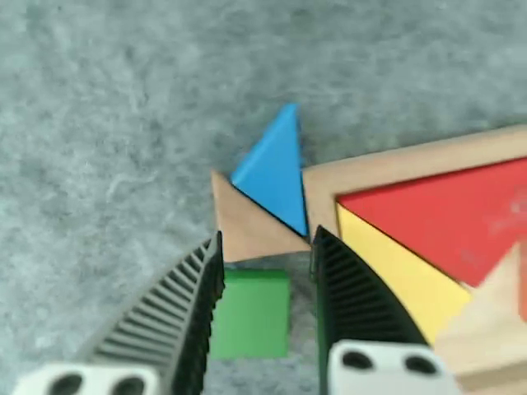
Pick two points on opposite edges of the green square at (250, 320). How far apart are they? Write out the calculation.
Physical size ≈ 3.7 cm
Edge pixels: (249, 357), (253, 269)
Size in the image = √((253 - 249)² + (357 - 269)²) = 88 px
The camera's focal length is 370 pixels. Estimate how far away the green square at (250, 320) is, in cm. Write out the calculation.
Distance = focal length · physical size / size in the image = 370 · 3.7 / 88 = 15.6 cm
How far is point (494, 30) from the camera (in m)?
0.129
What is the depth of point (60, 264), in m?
0.141
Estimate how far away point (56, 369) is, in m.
0.072
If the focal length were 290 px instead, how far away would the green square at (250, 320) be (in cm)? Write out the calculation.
Distance = focal length · physical size / size in the image = 290 · 3.7 / 88 = 12.2 cm
